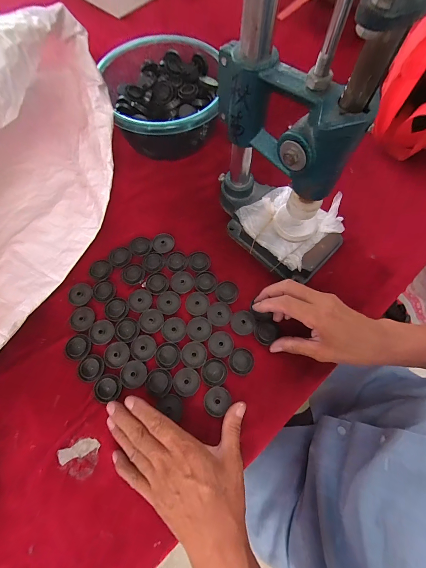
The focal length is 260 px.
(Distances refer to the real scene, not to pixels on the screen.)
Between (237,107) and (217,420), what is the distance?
34.4 cm

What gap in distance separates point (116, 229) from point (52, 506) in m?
0.347

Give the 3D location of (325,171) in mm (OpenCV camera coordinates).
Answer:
(108, -108, 249)

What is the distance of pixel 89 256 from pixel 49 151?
0.244m

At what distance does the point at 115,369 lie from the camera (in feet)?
1.081

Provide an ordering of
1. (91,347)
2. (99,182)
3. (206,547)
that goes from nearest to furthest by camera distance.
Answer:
(206,547) → (91,347) → (99,182)

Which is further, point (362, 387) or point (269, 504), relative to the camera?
point (362, 387)

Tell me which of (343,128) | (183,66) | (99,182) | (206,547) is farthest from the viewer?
(183,66)

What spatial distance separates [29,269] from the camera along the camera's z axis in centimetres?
36.6

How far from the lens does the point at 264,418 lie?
312 mm

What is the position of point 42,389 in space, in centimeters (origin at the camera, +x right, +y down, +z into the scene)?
(-21.5, 13.3, 32.7)

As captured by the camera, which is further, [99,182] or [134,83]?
[134,83]

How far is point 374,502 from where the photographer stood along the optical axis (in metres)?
0.254

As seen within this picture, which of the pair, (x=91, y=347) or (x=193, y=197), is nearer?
(x=91, y=347)

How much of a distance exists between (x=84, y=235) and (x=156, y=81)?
284 millimetres

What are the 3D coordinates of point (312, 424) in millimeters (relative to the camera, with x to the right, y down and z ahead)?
(168, 238, 437)

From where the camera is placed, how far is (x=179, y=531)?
0.800ft

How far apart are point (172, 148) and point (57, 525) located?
53.1 centimetres

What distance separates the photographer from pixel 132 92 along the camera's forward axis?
44.2 cm

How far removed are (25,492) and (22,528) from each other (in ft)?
0.104

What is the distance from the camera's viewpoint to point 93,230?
39.5 centimetres

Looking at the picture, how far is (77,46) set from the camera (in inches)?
12.61

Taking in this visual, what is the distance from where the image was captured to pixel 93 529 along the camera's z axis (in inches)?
10.84
